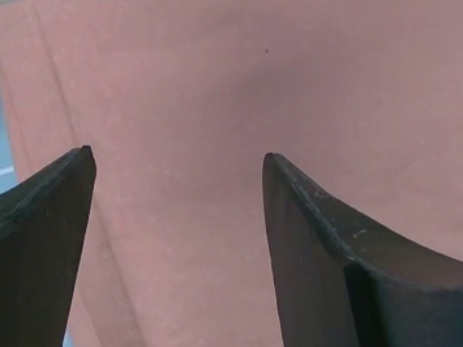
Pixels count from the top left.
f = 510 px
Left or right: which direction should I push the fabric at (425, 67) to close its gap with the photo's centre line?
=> left
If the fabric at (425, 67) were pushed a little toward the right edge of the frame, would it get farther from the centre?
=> yes
